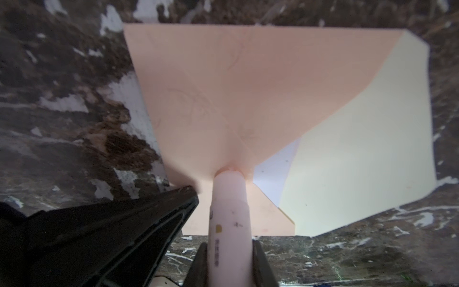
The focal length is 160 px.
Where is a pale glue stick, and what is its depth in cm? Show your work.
Location: (230, 230)
Endpoints: (209, 229), (250, 228)
Span in the image = sqrt((250 - 209)**2 + (229 - 228)**2) = 41 px
Actual span ~ 2.3 cm
Depth = focal length * actual span / span in the image = 160 * 2.3 / 41 = 9.0 cm
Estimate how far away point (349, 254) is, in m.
0.189
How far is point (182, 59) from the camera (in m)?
0.072
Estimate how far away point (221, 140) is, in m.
0.096
